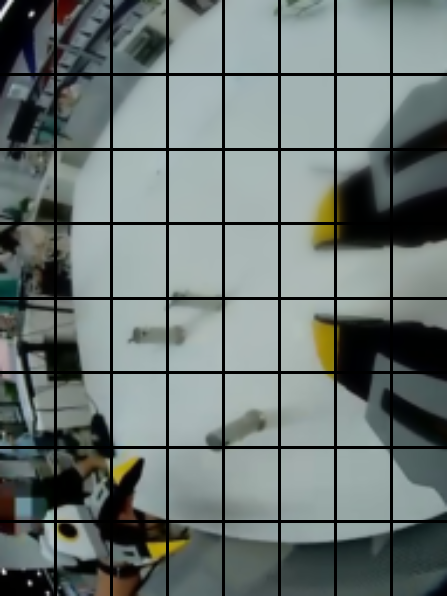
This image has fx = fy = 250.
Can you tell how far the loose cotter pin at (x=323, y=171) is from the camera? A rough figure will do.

199 millimetres.

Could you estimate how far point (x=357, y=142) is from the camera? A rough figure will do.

174 millimetres.

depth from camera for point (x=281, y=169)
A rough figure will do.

229 millimetres.

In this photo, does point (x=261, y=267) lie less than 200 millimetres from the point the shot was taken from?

No.

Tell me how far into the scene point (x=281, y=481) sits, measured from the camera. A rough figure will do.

196 millimetres.

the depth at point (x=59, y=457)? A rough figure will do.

1727 millimetres.

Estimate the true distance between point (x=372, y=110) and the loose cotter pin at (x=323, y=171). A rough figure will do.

96 millimetres.

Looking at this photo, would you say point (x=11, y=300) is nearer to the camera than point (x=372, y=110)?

No.

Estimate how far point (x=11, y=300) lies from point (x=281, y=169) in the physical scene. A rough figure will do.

1954 millimetres.

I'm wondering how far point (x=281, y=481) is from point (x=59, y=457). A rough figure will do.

2753 millimetres.

